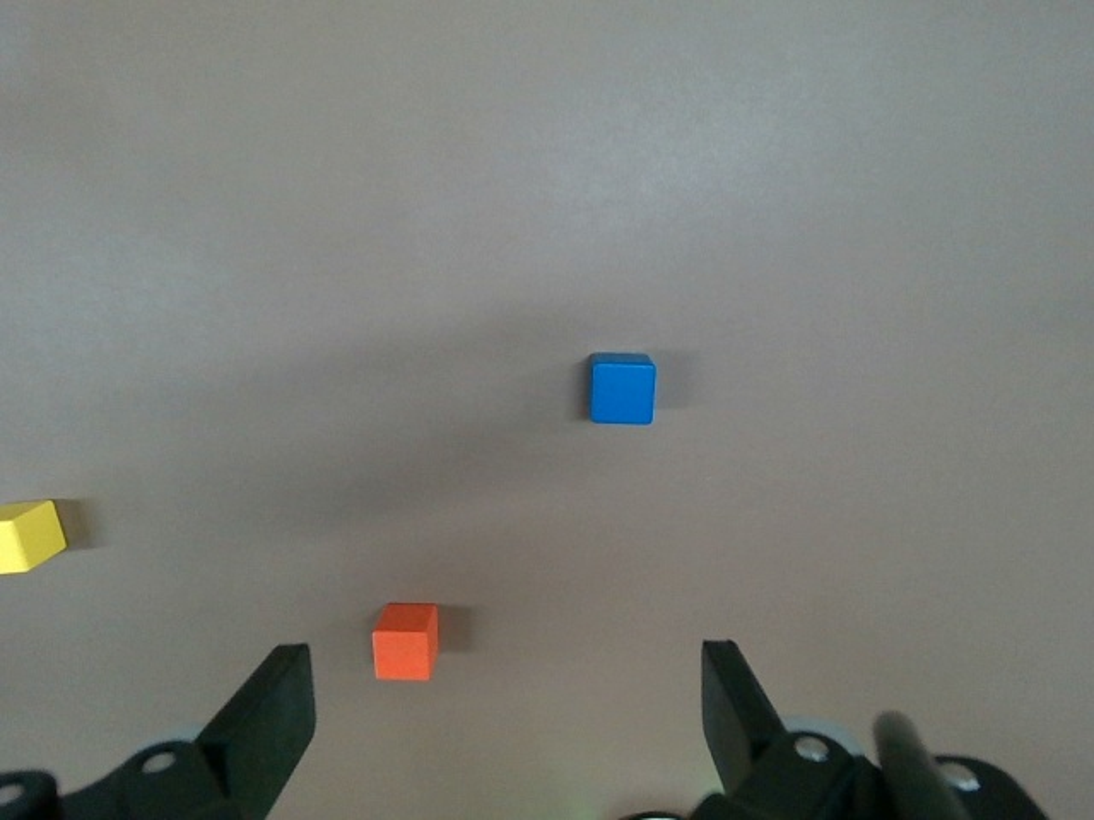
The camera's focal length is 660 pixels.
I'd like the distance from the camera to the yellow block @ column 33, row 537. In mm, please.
586
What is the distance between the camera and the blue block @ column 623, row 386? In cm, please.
52.2
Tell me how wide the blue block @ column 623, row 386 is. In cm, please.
5.4
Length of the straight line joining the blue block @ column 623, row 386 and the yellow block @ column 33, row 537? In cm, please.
54.0
